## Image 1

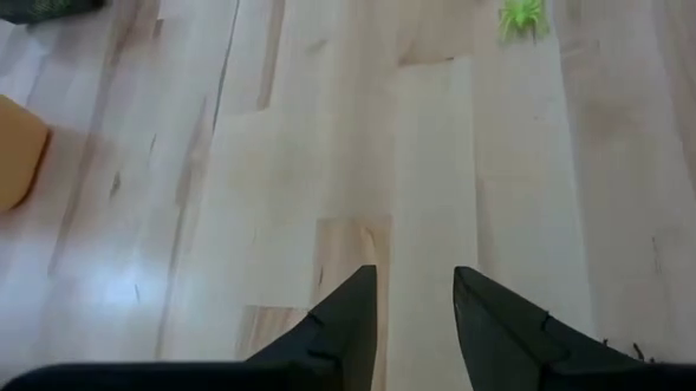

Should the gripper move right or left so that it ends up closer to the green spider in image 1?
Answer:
right
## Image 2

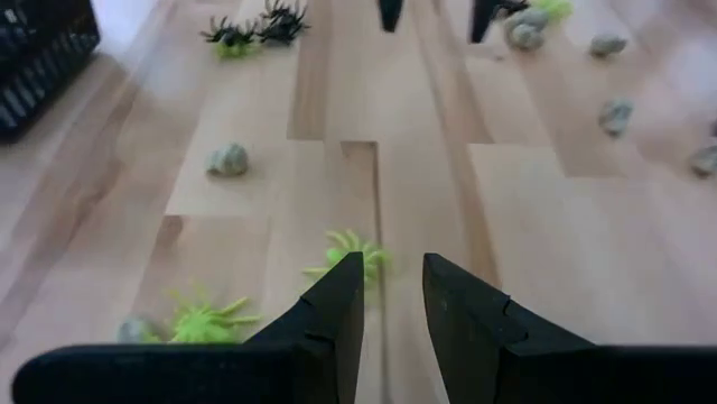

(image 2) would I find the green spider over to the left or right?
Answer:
left
